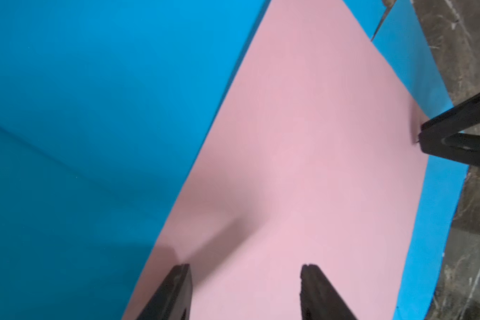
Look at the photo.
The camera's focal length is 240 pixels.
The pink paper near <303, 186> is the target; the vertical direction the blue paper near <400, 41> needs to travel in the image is down.
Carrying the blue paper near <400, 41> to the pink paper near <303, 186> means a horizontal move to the left in the frame.
